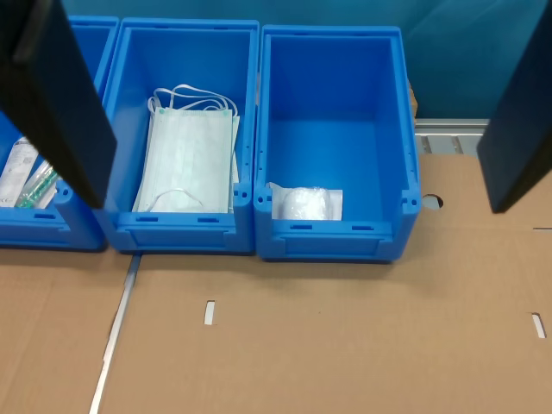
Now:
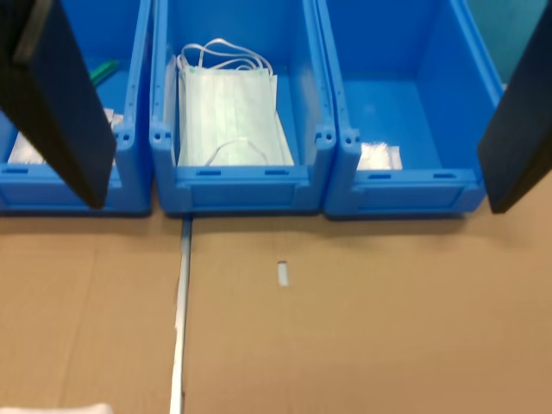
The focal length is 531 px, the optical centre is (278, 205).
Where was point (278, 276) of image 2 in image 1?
[205, 314]
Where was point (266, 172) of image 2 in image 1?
[198, 220]
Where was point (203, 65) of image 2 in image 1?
[174, 106]
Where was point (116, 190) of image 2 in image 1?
[66, 232]
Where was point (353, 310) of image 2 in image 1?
[264, 350]
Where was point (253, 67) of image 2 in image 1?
[219, 107]
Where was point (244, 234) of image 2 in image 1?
[184, 271]
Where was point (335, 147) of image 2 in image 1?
[251, 204]
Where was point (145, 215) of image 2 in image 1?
[99, 250]
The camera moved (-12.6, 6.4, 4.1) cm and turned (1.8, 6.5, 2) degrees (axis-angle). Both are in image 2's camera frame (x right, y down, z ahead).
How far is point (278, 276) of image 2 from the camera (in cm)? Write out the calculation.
Same point in image 1: (205, 314)
Lens distortion: small
With the camera's turn undone = (205, 314) rotated by (-1.8, -6.5, -2) degrees = (146, 338)
Shift in x = 146 - 278 = -132 px
Pixels from centre = 146 - 278 = -132 px
Depth = (focal length · move right - pixels from centre · move ahead) / shift = (531 · (-12.6) - (-132) · 4.1) / (-132) = (-6690.6 - (-541.2)) / (-132) = -6149.4 / (-132) = 46.6 cm
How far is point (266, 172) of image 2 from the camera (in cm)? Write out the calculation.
Same point in image 1: (198, 220)
Lens distortion: small
With the camera's turn undone = (198, 220) rotated by (-1.8, -6.5, -2) degrees = (136, 241)
Shift in x = 136 - 266 = -130 px
Pixels from centre = 136 - 278 = -142 px
Depth = (focal length · move right - pixels from centre · move ahead) / shift = (531 · (-12.6) - (-142) · 4.1) / (-130) = (-6690.6 - (-582.2)) / (-130) = -6108.4 / (-130) = 47.0 cm
